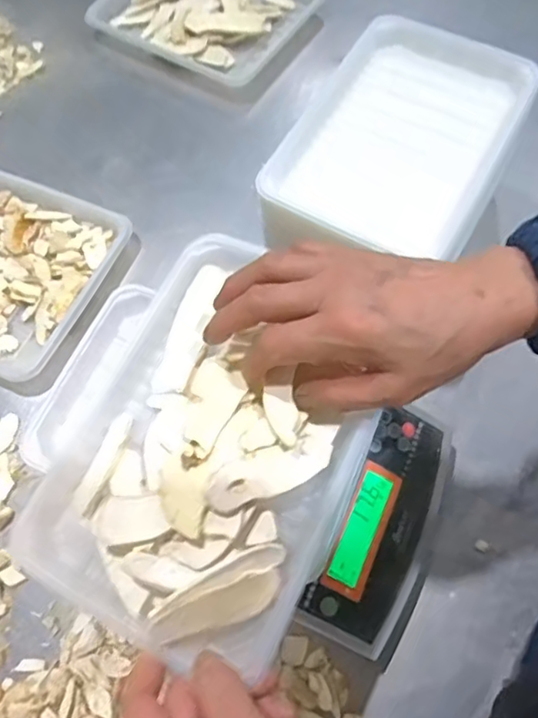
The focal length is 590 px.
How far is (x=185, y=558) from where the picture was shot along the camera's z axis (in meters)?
0.326

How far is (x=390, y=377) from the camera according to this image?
302 millimetres

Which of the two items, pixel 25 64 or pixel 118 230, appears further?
pixel 25 64

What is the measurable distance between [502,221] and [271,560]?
0.476m

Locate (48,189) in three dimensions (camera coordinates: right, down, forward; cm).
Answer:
(-24.2, -18.5, 64.3)

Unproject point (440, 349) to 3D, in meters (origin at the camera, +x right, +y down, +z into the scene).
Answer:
(0.085, -0.005, 0.293)

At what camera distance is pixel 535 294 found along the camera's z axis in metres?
0.291

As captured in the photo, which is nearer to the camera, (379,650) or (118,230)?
(379,650)

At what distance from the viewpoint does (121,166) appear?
0.664 metres

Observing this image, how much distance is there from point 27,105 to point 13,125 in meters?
0.032

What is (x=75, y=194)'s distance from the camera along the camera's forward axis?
65.0cm

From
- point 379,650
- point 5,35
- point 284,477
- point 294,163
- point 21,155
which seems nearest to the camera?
point 284,477

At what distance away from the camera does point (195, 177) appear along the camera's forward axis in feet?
2.239

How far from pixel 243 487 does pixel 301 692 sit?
0.724 ft

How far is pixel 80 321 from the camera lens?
1.959 feet

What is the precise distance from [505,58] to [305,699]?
1.803 feet

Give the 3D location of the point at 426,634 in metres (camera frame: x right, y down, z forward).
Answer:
(0.122, 0.213, 0.470)

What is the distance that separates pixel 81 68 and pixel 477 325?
65.7 centimetres

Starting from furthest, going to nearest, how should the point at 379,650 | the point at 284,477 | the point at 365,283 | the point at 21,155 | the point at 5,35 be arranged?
the point at 5,35 → the point at 21,155 → the point at 379,650 → the point at 284,477 → the point at 365,283

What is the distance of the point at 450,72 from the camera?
0.528 metres

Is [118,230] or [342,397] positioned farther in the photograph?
[118,230]

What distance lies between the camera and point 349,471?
335mm

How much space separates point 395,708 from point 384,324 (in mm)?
320
